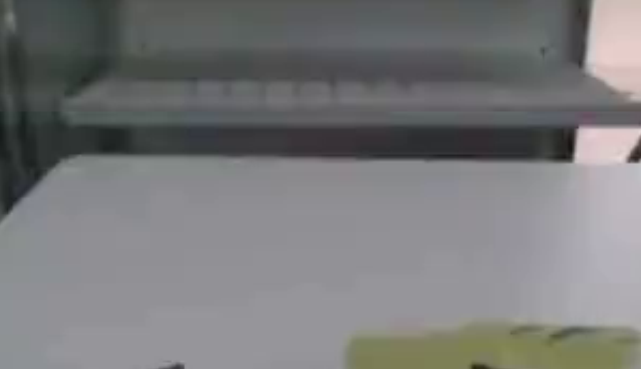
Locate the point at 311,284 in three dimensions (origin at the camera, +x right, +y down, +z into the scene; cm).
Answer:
(-0.5, 5.7, 40.5)

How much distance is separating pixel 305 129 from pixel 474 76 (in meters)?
0.329

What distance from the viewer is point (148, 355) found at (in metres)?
0.333

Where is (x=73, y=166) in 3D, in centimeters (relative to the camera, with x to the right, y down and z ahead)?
(-20.8, -1.5, 58.4)

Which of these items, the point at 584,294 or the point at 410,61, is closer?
the point at 584,294

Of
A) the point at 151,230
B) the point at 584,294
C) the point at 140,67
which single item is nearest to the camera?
the point at 584,294

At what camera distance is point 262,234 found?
0.466 meters

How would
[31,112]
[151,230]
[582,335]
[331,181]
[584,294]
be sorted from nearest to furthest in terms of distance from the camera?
[582,335] < [584,294] < [151,230] < [331,181] < [31,112]

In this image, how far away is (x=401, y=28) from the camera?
1.370m

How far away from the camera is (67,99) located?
3.502ft

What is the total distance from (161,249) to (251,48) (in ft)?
3.190

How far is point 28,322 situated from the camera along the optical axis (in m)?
0.356

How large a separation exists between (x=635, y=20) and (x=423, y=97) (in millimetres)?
600

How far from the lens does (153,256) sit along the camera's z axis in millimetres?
431

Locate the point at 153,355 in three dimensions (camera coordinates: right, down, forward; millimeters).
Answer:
(-80, 82, 334)

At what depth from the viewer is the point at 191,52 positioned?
1358 millimetres

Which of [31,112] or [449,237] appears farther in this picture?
[31,112]

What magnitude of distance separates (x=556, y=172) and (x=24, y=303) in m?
0.424

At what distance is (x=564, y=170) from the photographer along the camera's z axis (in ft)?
1.972

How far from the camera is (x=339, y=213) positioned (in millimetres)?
505

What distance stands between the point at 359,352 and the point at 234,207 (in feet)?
0.751

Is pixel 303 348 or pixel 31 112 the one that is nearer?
pixel 303 348

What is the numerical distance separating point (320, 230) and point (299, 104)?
611mm
